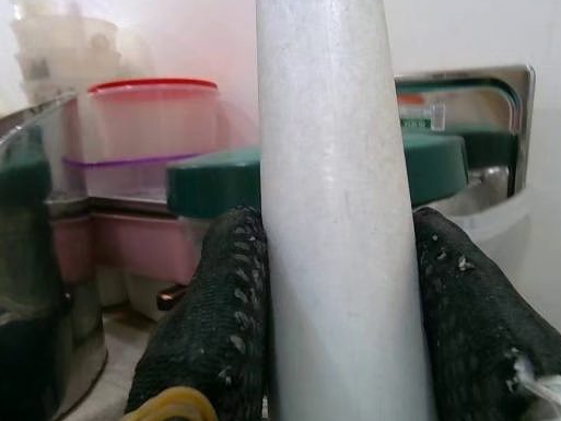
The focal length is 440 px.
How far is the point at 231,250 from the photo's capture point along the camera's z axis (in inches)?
2.96

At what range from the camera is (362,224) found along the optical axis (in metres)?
0.078

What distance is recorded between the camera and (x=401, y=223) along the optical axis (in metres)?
0.081

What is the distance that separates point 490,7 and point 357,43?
513mm

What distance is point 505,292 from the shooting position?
0.062 m

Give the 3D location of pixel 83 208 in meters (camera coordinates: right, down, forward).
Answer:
(-0.236, -0.003, 0.543)

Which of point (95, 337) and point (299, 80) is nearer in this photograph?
point (299, 80)

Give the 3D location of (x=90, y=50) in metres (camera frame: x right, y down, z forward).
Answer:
(-0.351, -0.295, 0.824)

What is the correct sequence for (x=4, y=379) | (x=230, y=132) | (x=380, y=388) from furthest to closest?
1. (x=230, y=132)
2. (x=4, y=379)
3. (x=380, y=388)

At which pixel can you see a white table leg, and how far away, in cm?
(336,162), 8.1 cm

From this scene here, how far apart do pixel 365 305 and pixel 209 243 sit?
3.0 centimetres

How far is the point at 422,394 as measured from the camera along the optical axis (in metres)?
0.072

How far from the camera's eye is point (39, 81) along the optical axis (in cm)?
81.8

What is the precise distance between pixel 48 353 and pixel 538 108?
1.913 feet

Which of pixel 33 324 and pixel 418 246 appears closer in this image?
pixel 418 246

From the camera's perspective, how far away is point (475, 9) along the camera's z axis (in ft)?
1.669

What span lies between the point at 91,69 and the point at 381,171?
871 millimetres

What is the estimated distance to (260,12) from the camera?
3.73 inches
